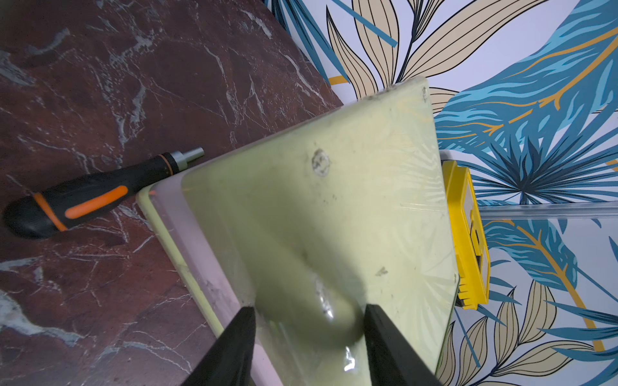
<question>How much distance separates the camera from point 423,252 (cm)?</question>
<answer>About 15.4 centimetres</answer>
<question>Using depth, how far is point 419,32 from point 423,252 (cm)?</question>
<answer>About 35.4 centimetres</answer>
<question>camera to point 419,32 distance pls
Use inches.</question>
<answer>About 13.6 inches</answer>
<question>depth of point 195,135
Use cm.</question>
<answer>About 27.0 centimetres</answer>
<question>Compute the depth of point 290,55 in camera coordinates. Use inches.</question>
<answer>About 15.5 inches</answer>
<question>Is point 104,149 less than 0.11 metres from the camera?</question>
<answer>Nope</answer>
